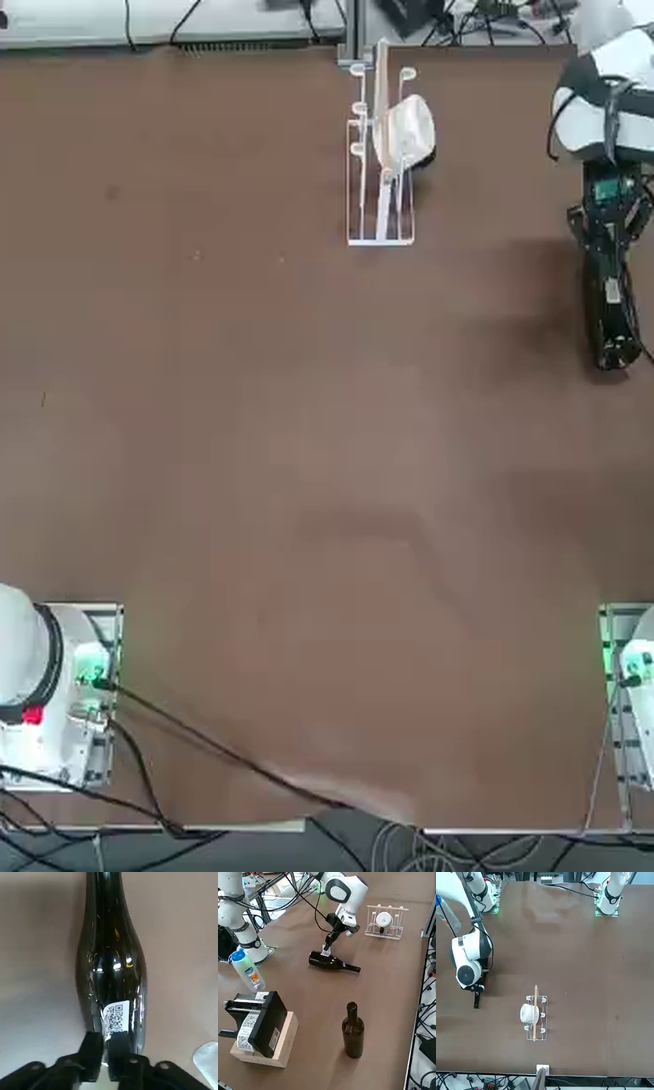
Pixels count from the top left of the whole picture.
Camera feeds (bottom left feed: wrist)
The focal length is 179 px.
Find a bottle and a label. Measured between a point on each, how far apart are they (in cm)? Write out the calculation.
Bottle: at (111, 970), depth ≈ 17.7 cm
Label: at (115, 1018), depth ≈ 19.0 cm
Gap in the image plane ≈ 5.0 cm
Depth gap = 19.0 − 17.7 = 1.3 cm
Distance = √(gap in the image plane² + depth gap²) = √(5.0² + 1.3²) = 5.2 cm
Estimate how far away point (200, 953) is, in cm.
29.8
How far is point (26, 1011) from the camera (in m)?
0.243
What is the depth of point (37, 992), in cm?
23.4
